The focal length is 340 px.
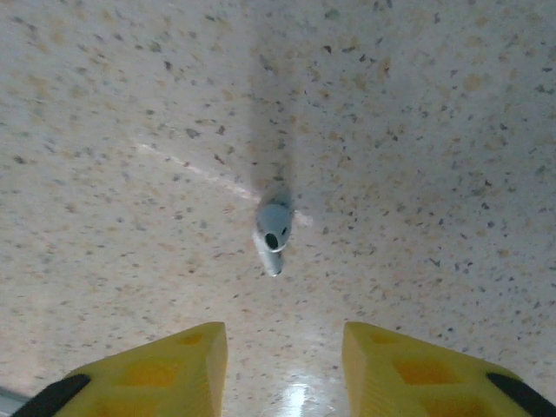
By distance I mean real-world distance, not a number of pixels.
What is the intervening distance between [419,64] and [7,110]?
0.134 meters

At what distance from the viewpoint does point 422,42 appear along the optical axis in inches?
3.48

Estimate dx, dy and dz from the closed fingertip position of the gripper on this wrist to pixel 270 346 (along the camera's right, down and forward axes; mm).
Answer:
(-6, 30, 70)

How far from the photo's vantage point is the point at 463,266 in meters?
0.123

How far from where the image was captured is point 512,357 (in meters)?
0.144

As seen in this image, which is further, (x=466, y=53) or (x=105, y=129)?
(x=105, y=129)

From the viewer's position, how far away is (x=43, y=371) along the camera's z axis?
20.7 centimetres

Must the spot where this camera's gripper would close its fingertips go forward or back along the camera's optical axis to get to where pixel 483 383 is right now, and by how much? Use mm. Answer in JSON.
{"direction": "back", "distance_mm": 34}

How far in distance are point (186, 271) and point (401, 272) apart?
0.287ft

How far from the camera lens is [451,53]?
0.089 meters

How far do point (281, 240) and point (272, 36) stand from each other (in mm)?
60

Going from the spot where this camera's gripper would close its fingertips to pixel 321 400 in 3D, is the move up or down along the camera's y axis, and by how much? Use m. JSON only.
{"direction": "down", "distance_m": 0.067}

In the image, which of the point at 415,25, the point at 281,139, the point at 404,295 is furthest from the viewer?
the point at 404,295

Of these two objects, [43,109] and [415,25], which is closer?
[415,25]

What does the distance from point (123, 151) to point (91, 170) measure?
0.67 inches

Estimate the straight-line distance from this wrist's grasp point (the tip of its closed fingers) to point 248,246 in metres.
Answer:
0.047

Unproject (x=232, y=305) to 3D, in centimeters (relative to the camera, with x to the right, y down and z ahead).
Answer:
(-2.1, 4.2, 15.1)

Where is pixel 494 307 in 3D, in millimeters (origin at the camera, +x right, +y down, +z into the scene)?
(84, 37, 131)

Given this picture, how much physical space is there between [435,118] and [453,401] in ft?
0.242

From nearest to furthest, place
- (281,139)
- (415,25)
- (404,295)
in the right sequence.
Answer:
1. (415,25)
2. (281,139)
3. (404,295)

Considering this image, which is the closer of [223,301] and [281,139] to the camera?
[281,139]

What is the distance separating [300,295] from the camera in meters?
0.143

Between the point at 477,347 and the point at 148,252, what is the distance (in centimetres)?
14.5

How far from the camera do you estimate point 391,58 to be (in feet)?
0.300

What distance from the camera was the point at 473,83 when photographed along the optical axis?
0.092 meters

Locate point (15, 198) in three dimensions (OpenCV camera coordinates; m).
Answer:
(-0.107, -0.006, 0.137)

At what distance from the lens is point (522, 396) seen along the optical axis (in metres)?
0.055
